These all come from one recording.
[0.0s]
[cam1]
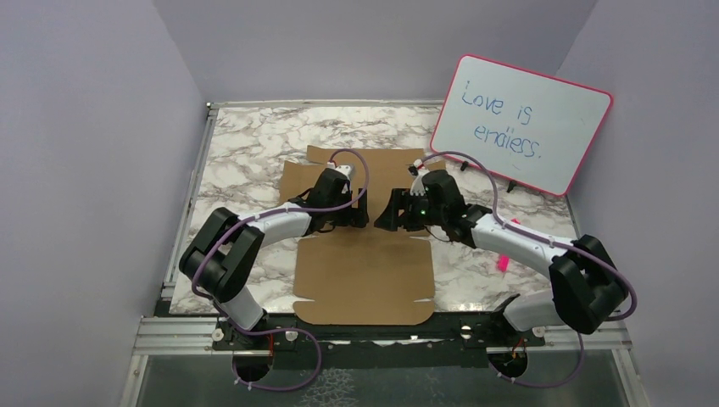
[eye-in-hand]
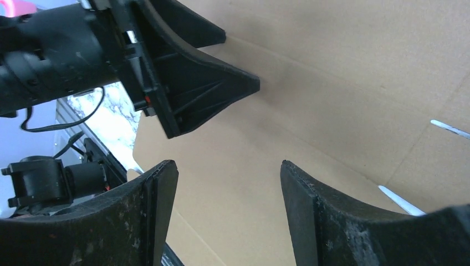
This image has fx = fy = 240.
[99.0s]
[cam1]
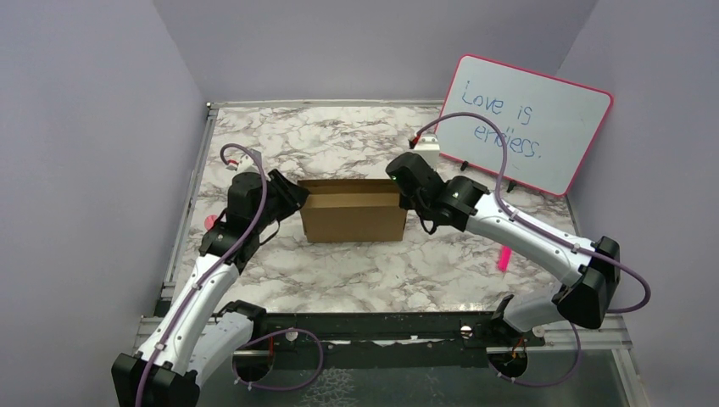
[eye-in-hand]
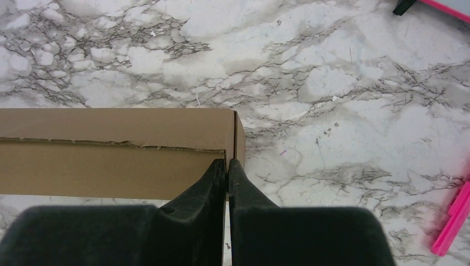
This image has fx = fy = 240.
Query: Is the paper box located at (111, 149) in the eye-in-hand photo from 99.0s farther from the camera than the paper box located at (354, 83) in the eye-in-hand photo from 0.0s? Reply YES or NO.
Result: NO.
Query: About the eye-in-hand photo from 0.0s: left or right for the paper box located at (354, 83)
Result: Right.
